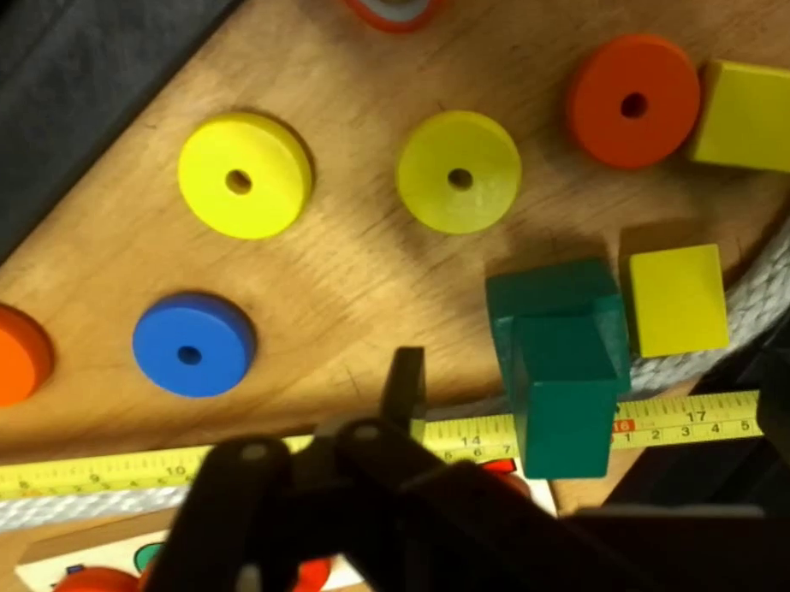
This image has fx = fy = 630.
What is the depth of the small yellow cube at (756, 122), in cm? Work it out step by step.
True size ≈ 2.8 cm
Opposite edges: (750, 167), (765, 67)
Apparent size = √((765 - 750)² + (167 - 67)²) = 101 px
Distance from the camera = focal length × true size / apparent size = 630 × 2.8 / 101 = 17.5 cm
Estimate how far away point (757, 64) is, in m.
0.182
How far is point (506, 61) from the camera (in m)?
0.178
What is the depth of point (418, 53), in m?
0.176
